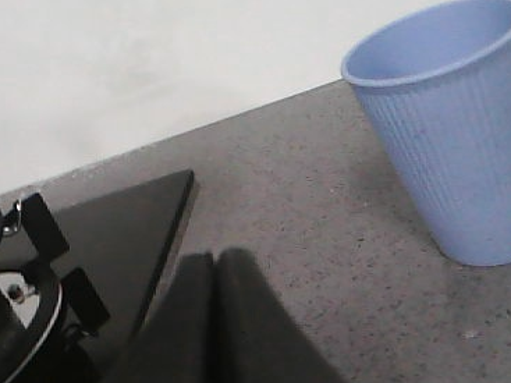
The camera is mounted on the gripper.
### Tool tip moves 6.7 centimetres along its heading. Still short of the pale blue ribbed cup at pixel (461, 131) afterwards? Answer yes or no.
Yes.

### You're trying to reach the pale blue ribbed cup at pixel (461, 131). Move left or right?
right

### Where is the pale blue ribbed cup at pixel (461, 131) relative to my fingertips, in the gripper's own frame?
Right 9.7 centimetres / down 3.4 centimetres / forward 16.4 centimetres.

